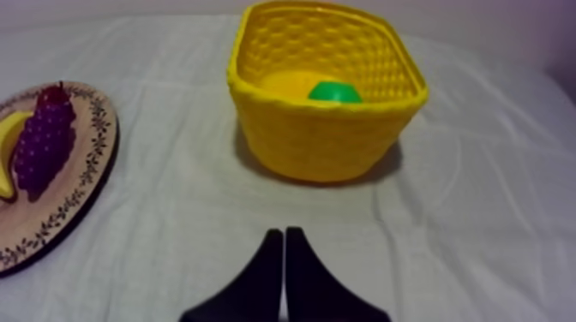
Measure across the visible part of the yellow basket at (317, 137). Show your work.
True span ≈ 16.8 cm
Edges: (227, 78), (420, 108)
Apparent span = √((420 − 227)² + (108 − 78)²) = 195 px
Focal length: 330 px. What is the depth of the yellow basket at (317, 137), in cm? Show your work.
Distance = focal length × true span ÷ apparent span = 330 × 16.8 ÷ 195 = 28.4 cm
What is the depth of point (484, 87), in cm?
51.4
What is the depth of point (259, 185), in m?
0.33
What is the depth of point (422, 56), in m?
0.55
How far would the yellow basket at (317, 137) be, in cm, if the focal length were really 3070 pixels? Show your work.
Distance = focal length × true span ÷ apparent span = 3070 × 16.8 ÷ 195 = 264.5 cm
